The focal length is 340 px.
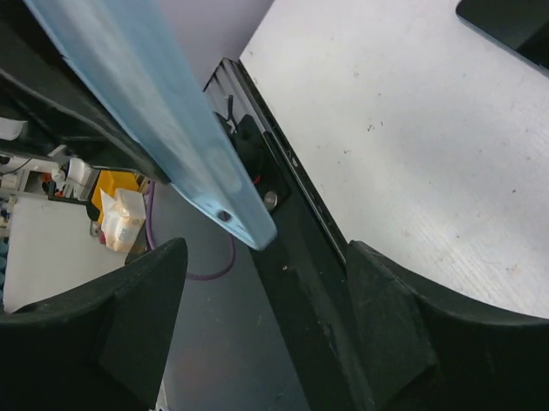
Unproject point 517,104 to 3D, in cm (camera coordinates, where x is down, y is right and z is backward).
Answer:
(-9.1, 21.8, -30.5)

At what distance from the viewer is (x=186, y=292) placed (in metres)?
0.689

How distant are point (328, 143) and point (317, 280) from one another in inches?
7.29

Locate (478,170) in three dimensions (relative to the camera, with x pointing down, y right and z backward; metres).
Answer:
(-0.033, 0.192, -0.320)

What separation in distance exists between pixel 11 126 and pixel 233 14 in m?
0.585

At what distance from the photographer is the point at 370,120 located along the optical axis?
422 millimetres

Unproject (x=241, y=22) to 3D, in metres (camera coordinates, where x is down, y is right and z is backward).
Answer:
(-0.371, -0.066, -0.687)

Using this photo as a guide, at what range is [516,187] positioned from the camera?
0.969ft

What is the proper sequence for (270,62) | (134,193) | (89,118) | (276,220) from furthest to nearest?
(134,193), (270,62), (276,220), (89,118)

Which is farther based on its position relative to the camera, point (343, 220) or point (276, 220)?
point (276, 220)

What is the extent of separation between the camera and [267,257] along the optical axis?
525 millimetres

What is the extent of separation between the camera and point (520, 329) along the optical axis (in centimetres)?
4.7

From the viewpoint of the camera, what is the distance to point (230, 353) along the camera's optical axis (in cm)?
55.2

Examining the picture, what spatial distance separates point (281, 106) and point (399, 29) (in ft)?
0.685

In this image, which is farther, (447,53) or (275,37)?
(275,37)

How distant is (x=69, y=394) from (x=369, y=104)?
0.427 metres

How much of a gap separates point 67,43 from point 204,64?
644mm

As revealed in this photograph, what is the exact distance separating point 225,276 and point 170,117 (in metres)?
0.513

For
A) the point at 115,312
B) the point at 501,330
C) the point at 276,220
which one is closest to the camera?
the point at 501,330

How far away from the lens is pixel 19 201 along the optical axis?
242.2 cm

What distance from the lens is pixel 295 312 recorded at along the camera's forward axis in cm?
46.5

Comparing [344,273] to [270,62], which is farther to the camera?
[270,62]

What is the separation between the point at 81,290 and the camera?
88mm
